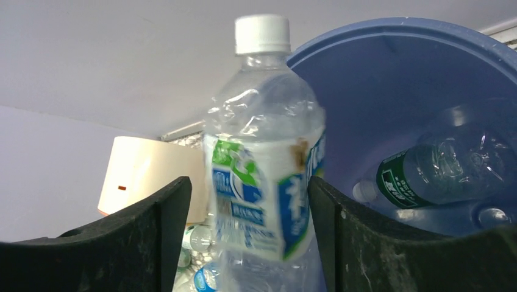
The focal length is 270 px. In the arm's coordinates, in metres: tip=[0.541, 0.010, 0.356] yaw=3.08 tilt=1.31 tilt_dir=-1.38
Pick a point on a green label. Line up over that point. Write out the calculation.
Green label: pixel (392, 182)
Going straight down, the gripper lands at: (248, 180)
Offset right in the picture ≈ 0.014 m
Offset up in the picture ≈ 0.025 m
Picture right, in the arm's axes = (cos(yaw), sin(yaw)) = (cos(3.08), sin(3.08)) = (-0.998, 0.062)
Picture up, in the arm's axes = (-sin(yaw), cos(yaw)) = (-0.062, -0.998)
Move = offset right × picture right + offset up × picture up = 0.014 × (-0.998, 0.062) + 0.025 × (-0.062, -0.998) = (-0.016, -0.024) m
Target = tip + move = (0.541, 0.010) + (-0.016, -0.024) = (0.525, -0.014) m
Length of the move = √((-0.016)² + (-0.024)²) = 0.029 m
Lined up to begin with (within 0.02 m)? 0.029 ≥ 0.02, so no
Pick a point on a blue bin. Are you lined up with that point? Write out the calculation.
Blue bin: pixel (390, 69)
Going straight down, the gripper lands at: (248, 180)
Offset right in the picture ≈ 0.059 m
Offset up in the picture ≈ 0.097 m
Picture right, in the arm's axes = (cos(yaw), sin(yaw)) = (cos(3.08), sin(3.08)) = (-0.998, 0.062)
Picture up, in the arm's axes = (-sin(yaw), cos(yaw)) = (-0.062, -0.998)
Move = offset right × picture right + offset up × picture up = 0.059 × (-0.998, 0.062) + 0.097 × (-0.062, -0.998) = (-0.065, -0.093) m
Target = tip + move = (0.541, 0.010) + (-0.065, -0.093) = (0.476, -0.083) m
Length of the move = √((-0.065)² + (-0.093)²) = 0.113 m
Lined up (within 0.02 m)? 0.113 ≥ 0.02, so no
